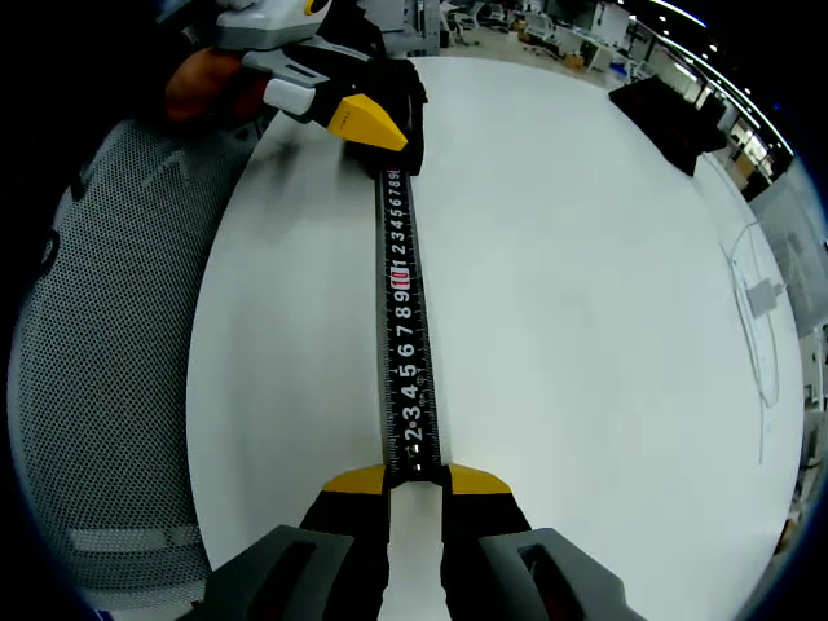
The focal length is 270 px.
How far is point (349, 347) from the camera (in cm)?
14.7
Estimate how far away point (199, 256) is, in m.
0.181
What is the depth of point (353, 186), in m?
0.187
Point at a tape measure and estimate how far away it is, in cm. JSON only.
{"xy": [412, 434], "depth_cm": 11.1}
